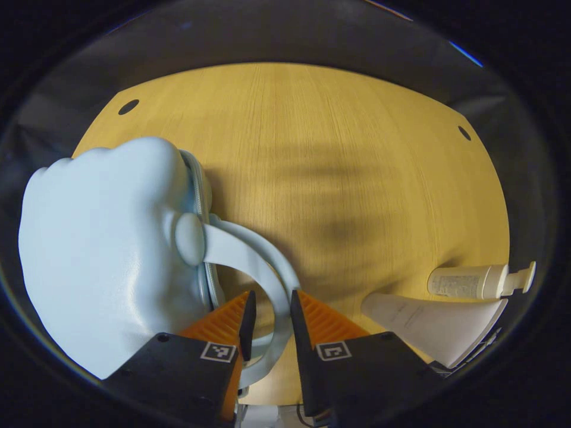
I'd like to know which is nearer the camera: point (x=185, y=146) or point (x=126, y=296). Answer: point (x=126, y=296)
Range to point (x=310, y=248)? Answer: 20.4 centimetres
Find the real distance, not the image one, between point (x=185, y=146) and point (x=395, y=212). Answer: 30.5 centimetres
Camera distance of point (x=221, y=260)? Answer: 11.9 centimetres
